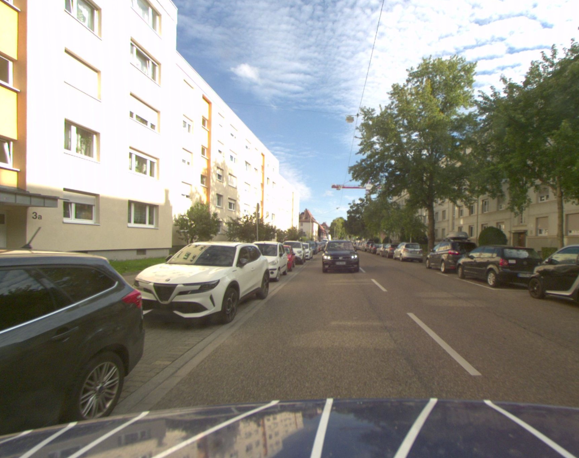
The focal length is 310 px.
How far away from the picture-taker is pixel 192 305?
540 centimetres

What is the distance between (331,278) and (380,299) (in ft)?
17.7

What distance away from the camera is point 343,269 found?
1724 cm

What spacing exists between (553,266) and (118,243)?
17567 mm

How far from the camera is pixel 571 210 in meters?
21.2

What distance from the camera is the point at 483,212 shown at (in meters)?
35.3

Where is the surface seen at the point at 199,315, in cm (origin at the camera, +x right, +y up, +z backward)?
(-146, -146, -536)

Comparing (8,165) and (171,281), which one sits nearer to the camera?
(171,281)

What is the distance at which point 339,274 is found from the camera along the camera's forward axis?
579 inches

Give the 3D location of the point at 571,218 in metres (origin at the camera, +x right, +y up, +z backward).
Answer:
(22.28, 0.92, -21.40)

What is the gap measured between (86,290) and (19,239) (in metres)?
11.9

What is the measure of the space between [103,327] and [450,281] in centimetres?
1158

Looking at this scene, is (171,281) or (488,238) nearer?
(171,281)

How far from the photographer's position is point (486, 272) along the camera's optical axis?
9.81 m

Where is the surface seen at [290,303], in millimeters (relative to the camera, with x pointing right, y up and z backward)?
(105, -2064, -8519)

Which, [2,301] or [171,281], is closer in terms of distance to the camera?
[2,301]

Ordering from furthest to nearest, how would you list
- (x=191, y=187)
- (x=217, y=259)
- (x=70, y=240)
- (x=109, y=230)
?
(x=191, y=187) > (x=109, y=230) > (x=70, y=240) > (x=217, y=259)

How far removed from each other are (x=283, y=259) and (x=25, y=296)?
1112 cm

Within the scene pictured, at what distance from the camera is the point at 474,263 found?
10537 millimetres

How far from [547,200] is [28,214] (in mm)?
34039

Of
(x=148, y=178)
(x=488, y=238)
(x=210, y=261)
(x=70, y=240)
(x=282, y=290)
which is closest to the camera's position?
(x=210, y=261)

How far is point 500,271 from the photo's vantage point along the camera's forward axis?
8.95 meters

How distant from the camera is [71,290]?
2832 millimetres
